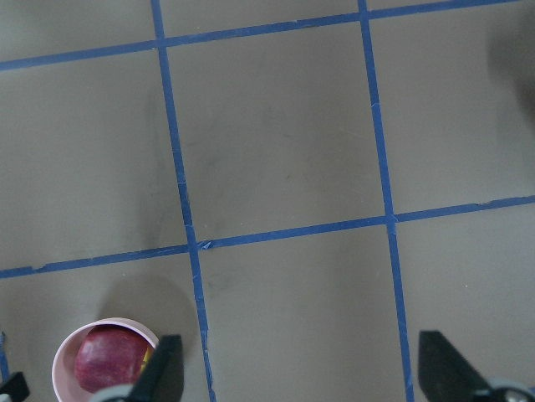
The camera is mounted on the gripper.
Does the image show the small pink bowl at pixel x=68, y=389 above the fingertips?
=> No.
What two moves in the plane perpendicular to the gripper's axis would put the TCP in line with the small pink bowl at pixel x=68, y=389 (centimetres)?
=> Needs 23cm left and 17cm down to point at the small pink bowl.
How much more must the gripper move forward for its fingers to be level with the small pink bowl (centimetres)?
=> 24cm along the approach axis.
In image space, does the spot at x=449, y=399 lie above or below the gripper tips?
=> The spot at x=449, y=399 appears below the gripper tips in the frame.
